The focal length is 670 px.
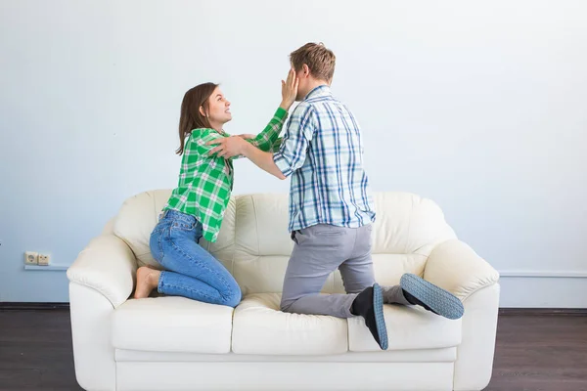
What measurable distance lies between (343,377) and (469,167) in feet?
5.86

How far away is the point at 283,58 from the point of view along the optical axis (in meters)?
3.86

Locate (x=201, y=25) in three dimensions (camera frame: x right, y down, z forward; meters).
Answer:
(-0.52, -0.96, 3.81)

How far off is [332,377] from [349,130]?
0.97m

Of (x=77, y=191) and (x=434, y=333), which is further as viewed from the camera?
(x=77, y=191)

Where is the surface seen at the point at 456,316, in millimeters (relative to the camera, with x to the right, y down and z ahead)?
(591, 438, 2441)

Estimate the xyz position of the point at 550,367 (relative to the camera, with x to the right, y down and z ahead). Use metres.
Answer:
(1.20, 0.80, 3.14)

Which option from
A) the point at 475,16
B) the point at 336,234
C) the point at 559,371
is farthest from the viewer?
the point at 475,16

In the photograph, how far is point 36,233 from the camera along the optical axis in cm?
393

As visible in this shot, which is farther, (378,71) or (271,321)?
(378,71)

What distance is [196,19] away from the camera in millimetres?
3803

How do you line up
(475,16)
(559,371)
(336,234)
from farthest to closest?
(475,16) > (559,371) > (336,234)

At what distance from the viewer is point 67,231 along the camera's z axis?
12.9 feet

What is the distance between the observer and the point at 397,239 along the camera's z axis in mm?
3164

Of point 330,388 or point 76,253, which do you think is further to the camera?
point 76,253

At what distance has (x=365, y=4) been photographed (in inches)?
150

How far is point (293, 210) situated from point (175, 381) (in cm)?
81

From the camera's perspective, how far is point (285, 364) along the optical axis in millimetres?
2635

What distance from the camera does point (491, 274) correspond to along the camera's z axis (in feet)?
8.74

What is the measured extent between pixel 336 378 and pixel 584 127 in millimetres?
2291

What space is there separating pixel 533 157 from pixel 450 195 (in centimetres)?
53

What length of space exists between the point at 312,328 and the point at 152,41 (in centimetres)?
205

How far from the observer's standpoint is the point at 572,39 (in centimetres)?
386
